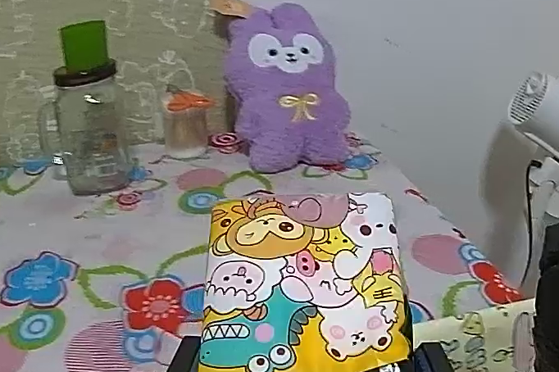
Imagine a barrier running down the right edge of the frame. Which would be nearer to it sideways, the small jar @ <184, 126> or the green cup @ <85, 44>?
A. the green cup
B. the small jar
B
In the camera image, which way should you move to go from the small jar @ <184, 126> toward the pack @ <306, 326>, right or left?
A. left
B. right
B
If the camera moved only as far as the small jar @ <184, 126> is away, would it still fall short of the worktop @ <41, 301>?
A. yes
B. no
B
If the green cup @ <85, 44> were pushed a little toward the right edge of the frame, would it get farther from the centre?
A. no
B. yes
A
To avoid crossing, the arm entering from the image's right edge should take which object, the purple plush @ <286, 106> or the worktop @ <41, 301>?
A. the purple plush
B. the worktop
A
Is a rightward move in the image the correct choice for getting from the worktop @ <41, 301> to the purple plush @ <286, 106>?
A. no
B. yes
B
